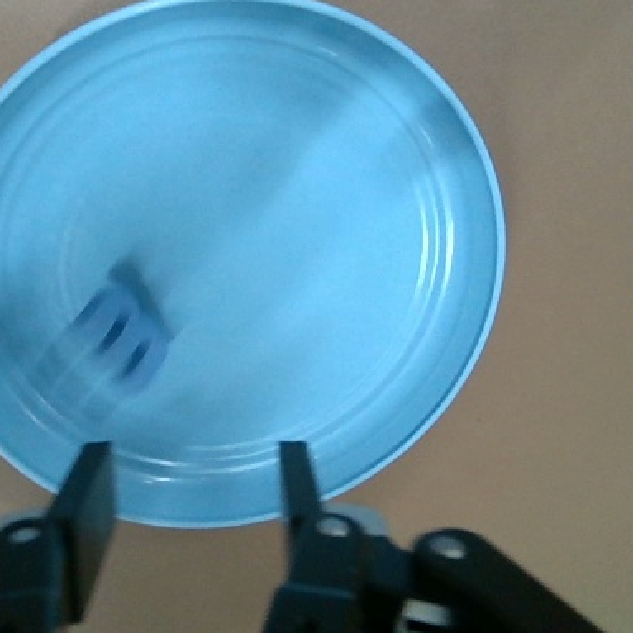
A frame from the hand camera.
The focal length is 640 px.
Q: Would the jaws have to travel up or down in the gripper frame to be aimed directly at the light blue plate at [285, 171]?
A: Up.
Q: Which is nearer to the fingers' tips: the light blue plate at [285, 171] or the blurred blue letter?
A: The blurred blue letter.
